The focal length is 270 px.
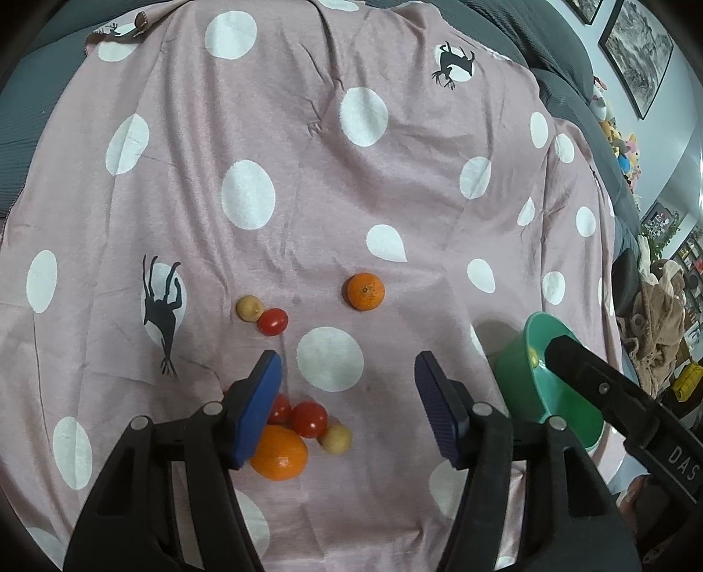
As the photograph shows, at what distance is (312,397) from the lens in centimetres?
22.7

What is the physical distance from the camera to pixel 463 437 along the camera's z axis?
68 millimetres

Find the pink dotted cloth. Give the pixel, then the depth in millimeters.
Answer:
(308, 198), 300 millimeters

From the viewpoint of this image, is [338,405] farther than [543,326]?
No

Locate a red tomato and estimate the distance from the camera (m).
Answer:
(273, 321), 0.245 m

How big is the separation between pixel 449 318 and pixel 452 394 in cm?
24.0

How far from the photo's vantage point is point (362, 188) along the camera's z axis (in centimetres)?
32.4

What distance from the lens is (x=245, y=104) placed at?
0.722 feet

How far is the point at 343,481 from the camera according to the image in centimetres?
18.1

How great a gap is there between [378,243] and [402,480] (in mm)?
283

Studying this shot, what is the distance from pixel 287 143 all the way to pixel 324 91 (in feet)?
0.244

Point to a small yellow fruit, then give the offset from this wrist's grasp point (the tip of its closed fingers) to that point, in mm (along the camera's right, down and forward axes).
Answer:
[249, 308], offset (-96, -15, 111)

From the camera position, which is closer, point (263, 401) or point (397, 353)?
point (263, 401)

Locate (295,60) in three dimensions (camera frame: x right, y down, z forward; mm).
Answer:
(-62, -248, 211)

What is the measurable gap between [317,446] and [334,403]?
0.145 ft

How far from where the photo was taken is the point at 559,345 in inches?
3.84

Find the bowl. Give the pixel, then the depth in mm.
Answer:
[527,383], 220 mm

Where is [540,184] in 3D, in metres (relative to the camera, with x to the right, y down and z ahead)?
(0.400, -0.219, 0.439)

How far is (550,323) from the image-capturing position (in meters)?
0.314

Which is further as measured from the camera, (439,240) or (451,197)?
(439,240)

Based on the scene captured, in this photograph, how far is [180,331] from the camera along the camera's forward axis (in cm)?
17.4
